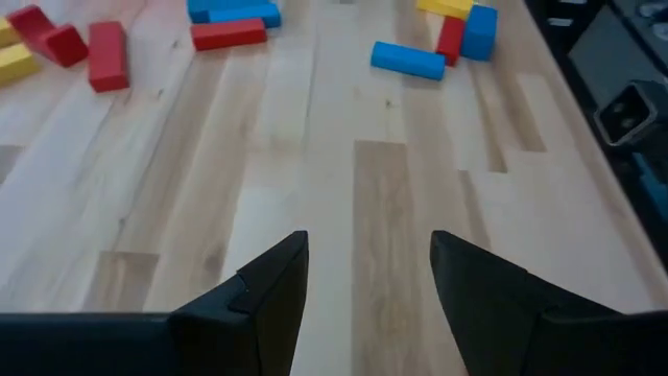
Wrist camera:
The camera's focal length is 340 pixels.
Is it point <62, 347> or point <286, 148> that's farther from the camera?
point <286, 148>

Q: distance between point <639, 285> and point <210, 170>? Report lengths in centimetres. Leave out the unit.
32.9

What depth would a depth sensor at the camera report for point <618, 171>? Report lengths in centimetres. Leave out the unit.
29.4

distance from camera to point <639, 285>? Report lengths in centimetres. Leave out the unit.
23.9

